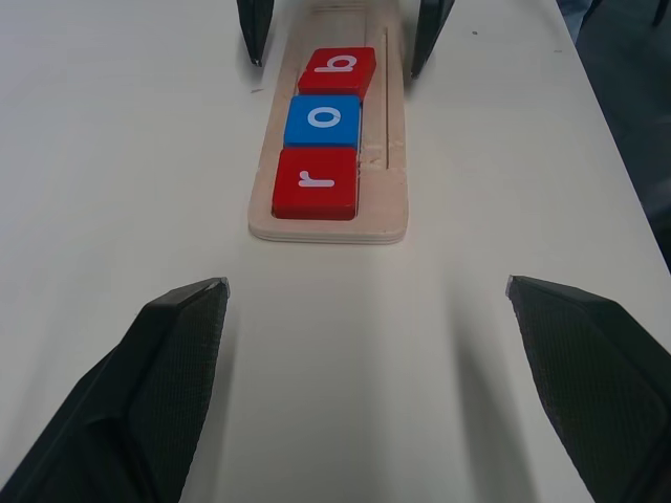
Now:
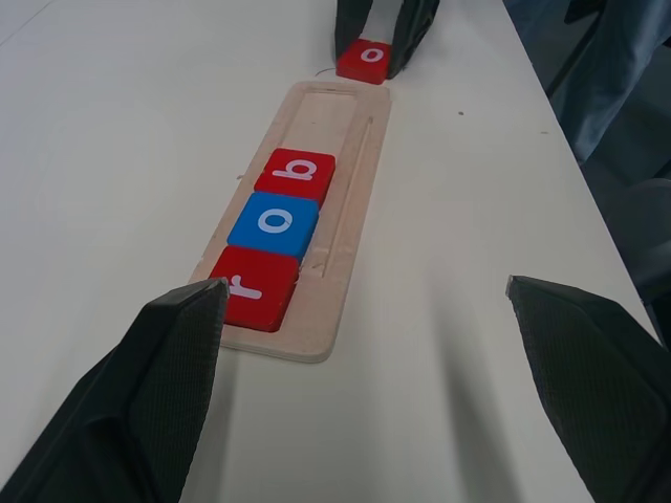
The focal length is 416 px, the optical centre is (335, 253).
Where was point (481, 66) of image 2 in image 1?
out of view
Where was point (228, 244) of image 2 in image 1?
[283, 146]
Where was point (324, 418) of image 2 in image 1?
[418, 284]
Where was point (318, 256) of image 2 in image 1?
[372, 152]
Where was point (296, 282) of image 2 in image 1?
[359, 172]
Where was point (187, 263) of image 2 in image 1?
[241, 174]
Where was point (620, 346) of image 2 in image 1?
on the gripper
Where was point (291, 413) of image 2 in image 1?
[387, 284]
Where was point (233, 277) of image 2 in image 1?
[300, 173]
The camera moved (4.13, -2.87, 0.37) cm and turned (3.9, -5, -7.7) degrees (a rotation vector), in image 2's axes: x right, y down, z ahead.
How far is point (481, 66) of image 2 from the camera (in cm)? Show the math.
In image 1: out of view, so can't triangulate
Depth by eye ≈ 25.9 cm
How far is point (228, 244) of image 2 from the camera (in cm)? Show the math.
In image 1: (283, 146)
Lens distortion: small
With the camera's turn undone = (283, 146) rotated by (-3.9, 5, 7.7) degrees = (333, 173)
Shift in x = 333 − 228 = 105 px
Pixels from centre = 333 − 335 = -2 px
Depth = (focal length × move right − pixels from centre × move ahead) ÷ shift = (416 × 4.13 − (-2) × 0.37) ÷ 105 = (1718.08 − (-0.74)) ÷ 105 = 1718.82 ÷ 105 = 16.4 cm
